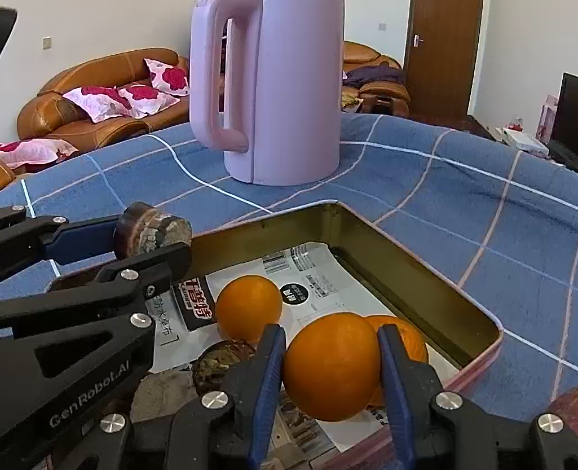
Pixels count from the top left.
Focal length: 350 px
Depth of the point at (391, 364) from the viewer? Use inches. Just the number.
3.6
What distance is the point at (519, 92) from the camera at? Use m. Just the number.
2.295
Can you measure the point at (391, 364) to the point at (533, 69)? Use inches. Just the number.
118.2
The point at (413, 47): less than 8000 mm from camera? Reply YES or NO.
YES.
